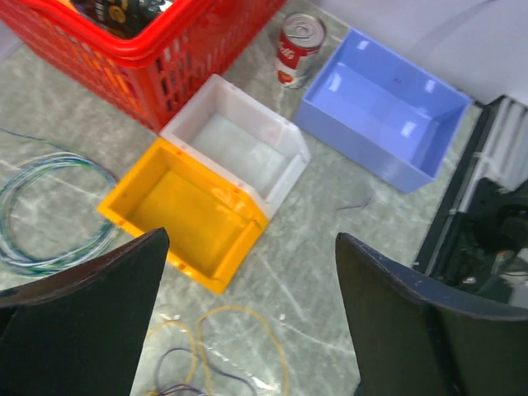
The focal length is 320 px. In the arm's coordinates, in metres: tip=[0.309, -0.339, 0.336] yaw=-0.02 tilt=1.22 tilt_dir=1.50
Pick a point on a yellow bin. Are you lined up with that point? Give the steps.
Yellow bin: pixel (213, 222)
Where the gripper would land if it went straight down: (227, 286)
Offset right in the image ≈ -0.025 m
Offset up in the image ≈ 0.093 m
Image right, in the arm's axes = (cos(yaw), sin(yaw)) = (cos(-0.02), sin(-0.02)) = (1.000, -0.020)
Image up, in the arm's axes = (-sin(yaw), cos(yaw)) = (0.020, 1.000)
Move = offset right × image right + offset up × image up = -0.025 × (1.000, -0.020) + 0.093 × (0.020, 1.000) = (-0.023, 0.093) m
Target = tip + move = (0.309, -0.339) + (-0.023, 0.093) = (0.286, -0.246) m
Distance to move = √((-0.023)² + 0.093²) = 0.096 m
Lined up (within 0.02 m)? 0.096 ≥ 0.02, so no
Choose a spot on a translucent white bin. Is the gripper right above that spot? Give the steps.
Translucent white bin: pixel (242, 140)
Where the gripper would land if it went straight down: (227, 286)
Offset right in the image ≈ 0.013 m
Offset up in the image ≈ 0.225 m
Image right, in the arm's axes = (cos(yaw), sin(yaw)) = (cos(-0.02), sin(-0.02)) = (1.000, -0.020)
Image up, in the arm's axes = (-sin(yaw), cos(yaw)) = (0.020, 1.000)
Move = offset right × image right + offset up × image up = 0.013 × (1.000, -0.020) + 0.225 × (0.020, 1.000) = (0.018, 0.225) m
Target = tip + move = (0.309, -0.339) + (0.018, 0.225) = (0.327, -0.114) m
Distance to move = √(0.018² + 0.225²) = 0.226 m
Lined up (within 0.02 m)? 0.226 ≥ 0.02, so no
